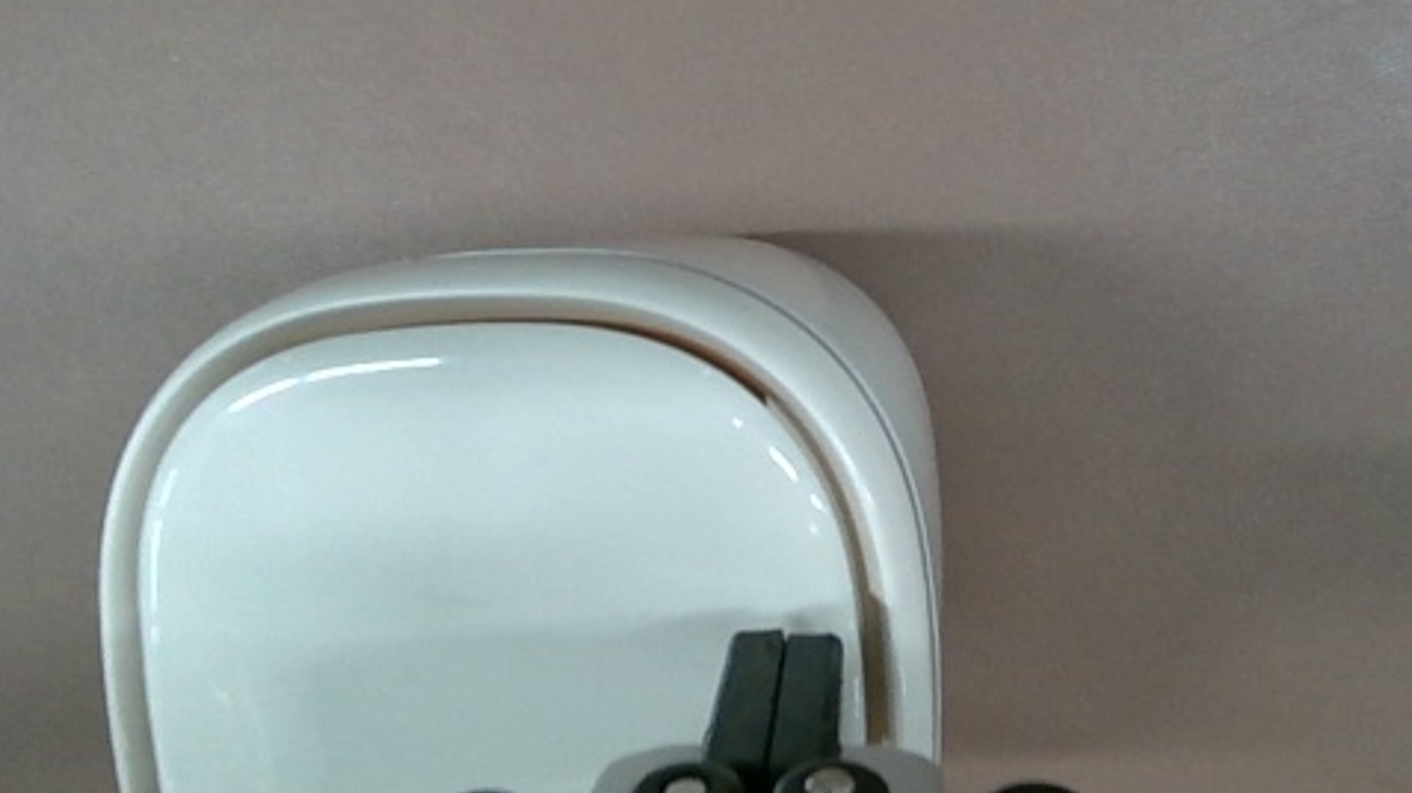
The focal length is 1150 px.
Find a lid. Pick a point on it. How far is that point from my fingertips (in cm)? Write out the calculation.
Where the fingertips would meet: pixel (797, 669), depth ≈ 15.5 cm
Lid: pixel (451, 557), depth ≈ 16.7 cm
Forward = object depth − fingertip depth = 16.7 − 15.5 = 1.2 cm
Right of the fingertips ≈ -5.2 cm
Down from the fingertips ≈ -1.2 cm
Straight-line distance = √(forward² + right² + down²) = √(1.2² + (-5.2)² + (-1.2)²) = 5.5 cm
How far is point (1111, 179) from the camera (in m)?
0.288
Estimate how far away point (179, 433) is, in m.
0.173
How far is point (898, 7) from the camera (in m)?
0.289
